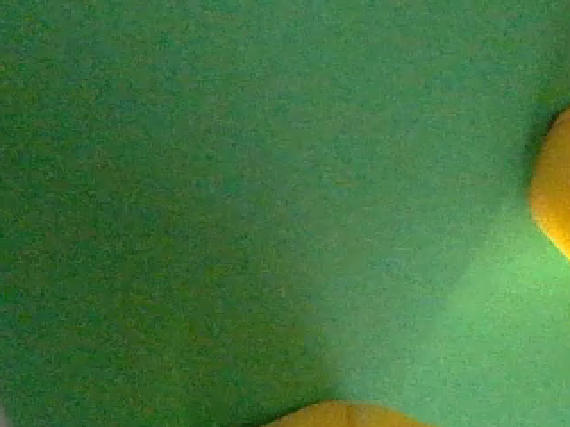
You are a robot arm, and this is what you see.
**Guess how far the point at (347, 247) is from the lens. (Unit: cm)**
8.8 centimeters.

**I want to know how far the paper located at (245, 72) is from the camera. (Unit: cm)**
7.4 centimeters.

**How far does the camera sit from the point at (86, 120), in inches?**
2.6 inches.

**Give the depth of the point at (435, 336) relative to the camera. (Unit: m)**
0.101 meters.

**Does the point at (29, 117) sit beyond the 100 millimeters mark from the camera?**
Nope.

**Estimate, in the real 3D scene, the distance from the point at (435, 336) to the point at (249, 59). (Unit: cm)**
5.0 centimeters.

